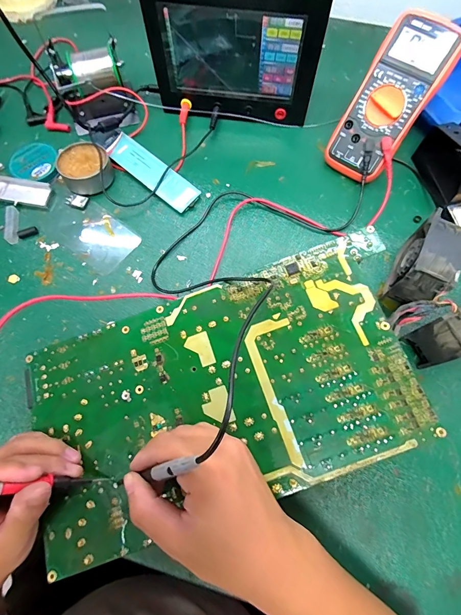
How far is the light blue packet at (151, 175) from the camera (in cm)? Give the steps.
Edge pixels: (113, 141), (192, 204)
Real size ≈ 13.3 cm
Size in pixels = √((192 - 113)² + (204 - 141)²) = 101 px
Focal length ≈ 320 px
Distance from the camera = focal length × real size / size in pixels = 320 × 13.3 / 101 = 42.1 cm
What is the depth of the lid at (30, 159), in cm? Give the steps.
Edge pixels: (8, 162), (55, 162)
Real size ≈ 6.3 cm
Size in pixels = 55 - 8 = 47 px
Distance from the camera = focal length × real size / size in pixels = 320 × 6.3 / 47 = 42.9 cm
